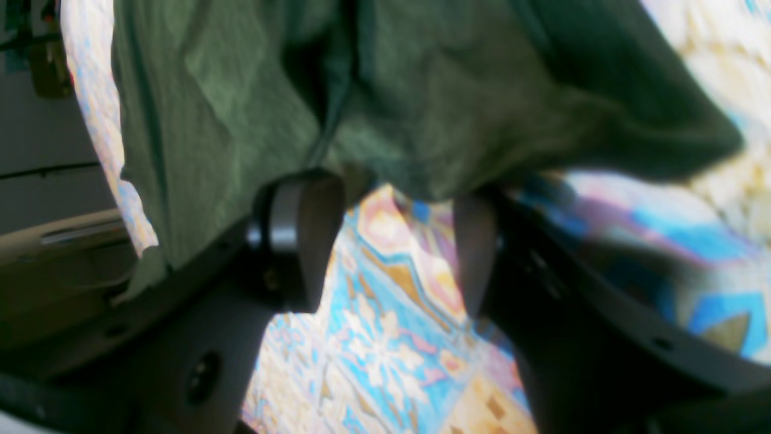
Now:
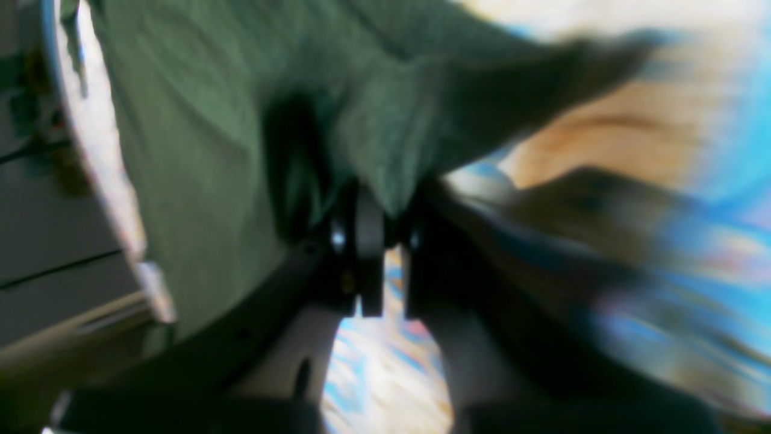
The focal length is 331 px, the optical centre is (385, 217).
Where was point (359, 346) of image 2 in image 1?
[438, 360]
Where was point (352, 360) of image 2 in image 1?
[419, 370]
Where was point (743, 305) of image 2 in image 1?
out of view
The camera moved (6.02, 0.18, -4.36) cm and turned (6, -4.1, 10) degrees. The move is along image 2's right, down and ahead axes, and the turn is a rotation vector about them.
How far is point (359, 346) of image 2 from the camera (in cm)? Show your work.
Match in image 1: (438, 360)
Lens distortion: small
With the camera's turn undone = (438, 360) rotated by (-6, 4.1, -10) degrees = (495, 391)
Shift in x = 495 - 359 = 136 px
Pixels from centre = 495 - 385 = 110 px
Depth = (focal length × move right - pixels from centre × move ahead) / shift = (331 × 6.02 - 110 × (-4.36)) / 136 = (1992.62 - (-479.6)) / 136 = 2472.22 / 136 = 18.2 cm
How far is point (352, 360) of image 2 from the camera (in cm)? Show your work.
Match in image 1: (419, 370)
Lens distortion: small
With the camera's turn undone = (419, 370) rotated by (-6, 4.1, -10) degrees = (477, 405)
Shift in x = 477 - 352 = 125 px
Pixels from centre = 477 - 385 = 92 px
Depth = (focal length × move right - pixels from centre × move ahead) / shift = (331 × 6.02 - 92 × (-4.36)) / 125 = (1992.62 - (-401.12)) / 125 = 2393.74 / 125 = 19.1 cm
